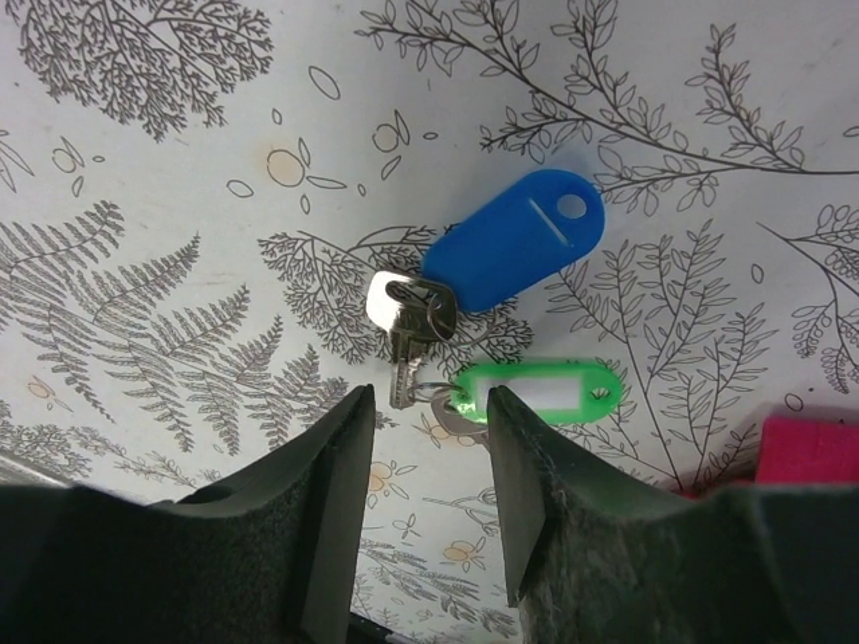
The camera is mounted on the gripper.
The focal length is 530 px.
> Is the red cloth at (800, 450) to the right of the robot's fingers? Reply YES or NO.
YES
> With the red cloth at (800, 450) as reference, answer right or left: where is the blue-headed key at (544, 222) in the image?
left
> Say whether the red cloth at (800, 450) appears up or down from the blue-headed key at (544, 222) in the image.
down
